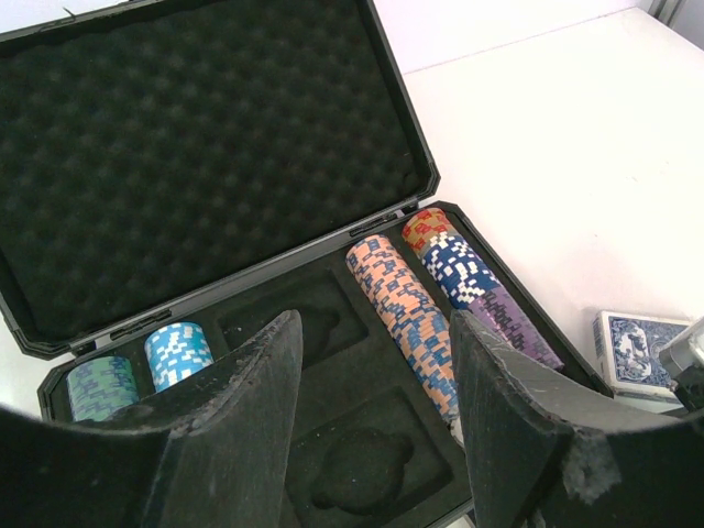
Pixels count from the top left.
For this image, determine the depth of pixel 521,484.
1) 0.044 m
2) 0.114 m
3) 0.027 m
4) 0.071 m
4)
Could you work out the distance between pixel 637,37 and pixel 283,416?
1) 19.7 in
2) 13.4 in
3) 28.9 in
3)
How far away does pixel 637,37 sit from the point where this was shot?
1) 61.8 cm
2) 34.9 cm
1)
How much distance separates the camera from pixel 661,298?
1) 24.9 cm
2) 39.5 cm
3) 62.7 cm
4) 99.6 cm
2)
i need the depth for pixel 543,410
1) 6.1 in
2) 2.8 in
2)
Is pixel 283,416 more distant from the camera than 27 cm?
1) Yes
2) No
2)
